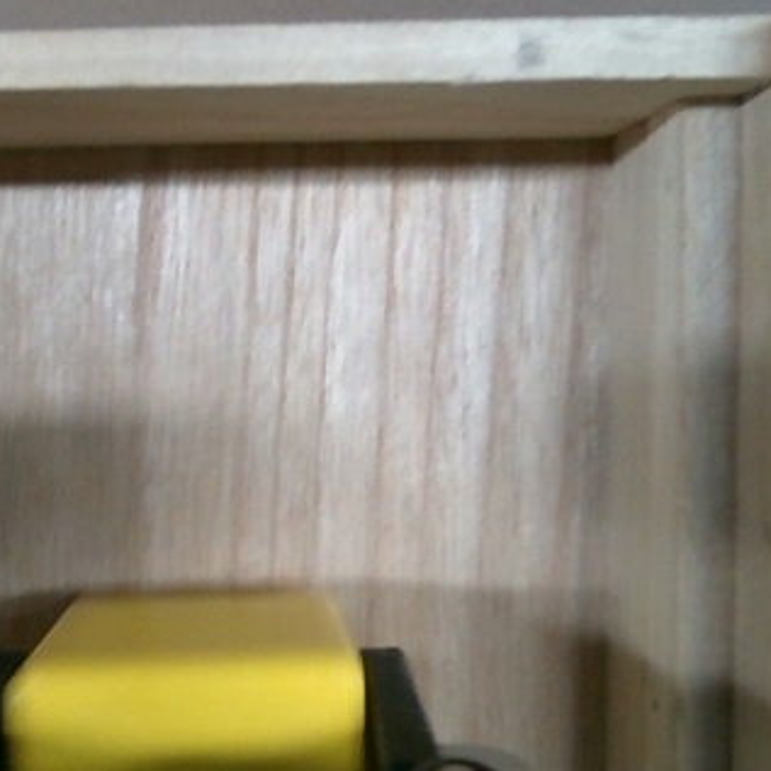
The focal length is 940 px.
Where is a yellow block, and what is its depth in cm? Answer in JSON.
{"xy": [181, 723], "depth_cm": 12.8}
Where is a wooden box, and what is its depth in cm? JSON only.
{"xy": [499, 331], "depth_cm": 18.7}
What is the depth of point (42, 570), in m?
0.19
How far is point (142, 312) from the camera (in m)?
0.19
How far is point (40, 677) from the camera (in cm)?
13.1
